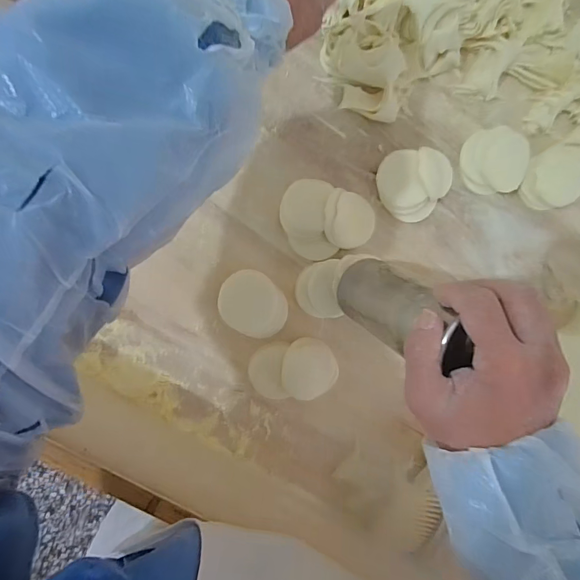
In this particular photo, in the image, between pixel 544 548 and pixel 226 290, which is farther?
pixel 226 290

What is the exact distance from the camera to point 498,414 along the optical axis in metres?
0.20

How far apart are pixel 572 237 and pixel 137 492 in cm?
52.7

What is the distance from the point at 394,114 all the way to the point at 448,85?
0.07 meters

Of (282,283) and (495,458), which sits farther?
(282,283)

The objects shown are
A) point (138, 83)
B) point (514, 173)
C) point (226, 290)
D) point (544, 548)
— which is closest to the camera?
point (138, 83)

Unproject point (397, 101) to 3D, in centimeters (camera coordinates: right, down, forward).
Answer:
(11.2, -19.6, 40.4)

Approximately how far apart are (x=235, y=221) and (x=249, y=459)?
0.26 meters

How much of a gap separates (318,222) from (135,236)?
243 millimetres

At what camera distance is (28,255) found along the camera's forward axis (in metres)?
0.13

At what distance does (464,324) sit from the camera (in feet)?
0.72

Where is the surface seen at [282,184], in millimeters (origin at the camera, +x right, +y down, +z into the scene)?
(-7, -109, 401)

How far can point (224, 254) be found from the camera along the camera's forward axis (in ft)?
1.32

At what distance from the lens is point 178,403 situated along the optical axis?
1.358 ft

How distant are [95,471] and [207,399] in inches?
5.59

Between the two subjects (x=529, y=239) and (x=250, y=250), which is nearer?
(x=250, y=250)

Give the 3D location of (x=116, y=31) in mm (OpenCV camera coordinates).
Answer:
(-66, -99, 148)

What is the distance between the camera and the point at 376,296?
0.30 m

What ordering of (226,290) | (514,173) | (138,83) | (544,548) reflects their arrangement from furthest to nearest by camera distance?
(514,173) > (226,290) > (544,548) > (138,83)

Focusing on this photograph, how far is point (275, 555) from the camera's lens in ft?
0.82

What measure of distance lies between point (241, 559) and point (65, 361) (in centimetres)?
16.5

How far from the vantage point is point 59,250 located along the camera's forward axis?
13.8cm

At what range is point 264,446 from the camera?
434mm
